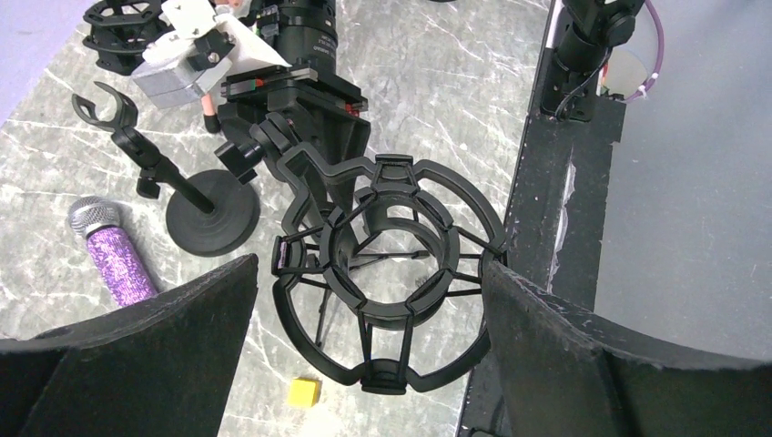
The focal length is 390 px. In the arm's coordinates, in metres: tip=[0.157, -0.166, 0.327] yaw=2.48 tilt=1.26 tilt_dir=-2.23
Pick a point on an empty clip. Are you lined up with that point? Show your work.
Empty clip: pixel (196, 206)
Spot straight below the gripper: (388, 338)
Offset right in the picture ≈ -0.226 m
Offset up in the picture ≈ 0.144 m
Picture right, in the arm's axes = (cos(yaw), sin(yaw)) = (cos(2.48), sin(2.48)) = (-0.789, 0.614)
Picture up, in the arm's axes = (-sin(yaw), cos(yaw)) = (-0.614, -0.789)
Move = offset right × picture right + offset up × picture up = -0.226 × (-0.789, 0.614) + 0.144 × (-0.614, -0.789) = (0.090, -0.252) m
Goal = tip + move = (0.157, -0.166) + (0.090, -0.252) = (0.247, -0.418) m
Distance to move = √(0.090² + (-0.252)²) = 0.268 m
Lined up (within 0.02 m)? 0.268 ≥ 0.02, so no
